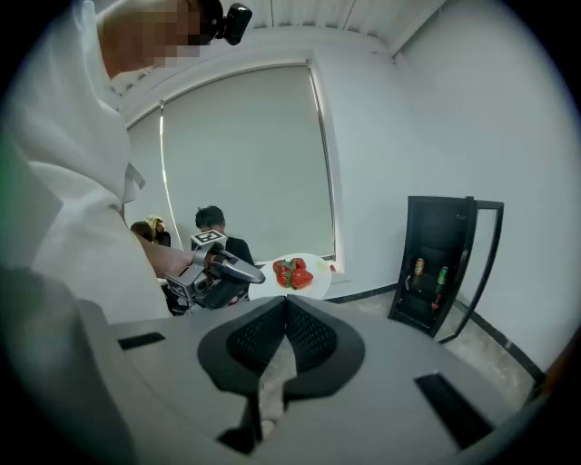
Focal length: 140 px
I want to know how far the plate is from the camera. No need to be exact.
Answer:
22 centimeters
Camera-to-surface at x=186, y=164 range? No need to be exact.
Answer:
117 centimeters
